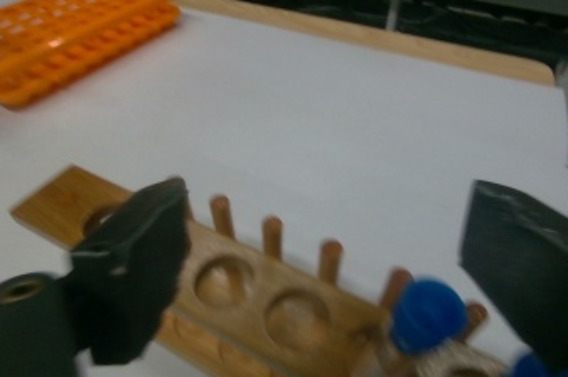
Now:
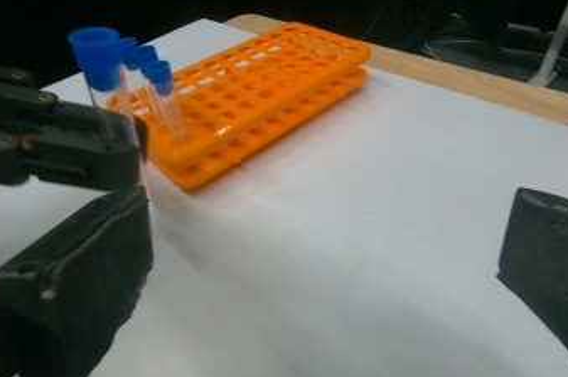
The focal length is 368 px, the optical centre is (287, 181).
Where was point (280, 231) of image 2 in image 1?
[96, 127]
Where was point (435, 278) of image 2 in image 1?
[211, 139]
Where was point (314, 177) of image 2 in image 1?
[129, 89]
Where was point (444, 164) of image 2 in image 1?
[234, 71]
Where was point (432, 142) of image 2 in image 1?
[228, 57]
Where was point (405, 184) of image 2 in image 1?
[201, 86]
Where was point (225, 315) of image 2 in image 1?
[44, 184]
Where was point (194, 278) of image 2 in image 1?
[18, 166]
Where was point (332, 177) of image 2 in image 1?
[144, 88]
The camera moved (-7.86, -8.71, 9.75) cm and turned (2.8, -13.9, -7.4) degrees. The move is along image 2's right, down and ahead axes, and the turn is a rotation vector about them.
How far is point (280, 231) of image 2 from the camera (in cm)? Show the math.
Match in image 1: (96, 127)
Lens distortion: small
With the camera's turn undone = (96, 127) rotated by (-2.8, 13.9, 7.4) degrees = (206, 133)
Shift in y = 133 - 231 = -98 px
Pixels from centre = 133 - 181 = -48 px
Depth = (focal length * move down - pixels from centre * move ahead) / shift = (368 * (-8.71) - (-48) * 9.75) / (-98) = (-3205.28 - (-468)) / (-98) = -2737.28 / (-98) = 27.9 cm
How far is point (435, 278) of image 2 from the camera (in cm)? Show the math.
Match in image 1: (211, 139)
Lens distortion: small
With the camera's turn undone = (211, 139) rotated by (-2.8, 13.9, 7.4) degrees = (306, 154)
Shift in x = 306 - 435 = -129 px
Pixels from centre = 306 - 287 = 19 px
Depth = (focal length * move right - pixels from centre * move ahead) / shift = (368 * (-7.86) - 19 * 9.75) / (-129) = (-2892.48 - 185.25) / (-129) = -3077.73 / (-129) = 23.9 cm
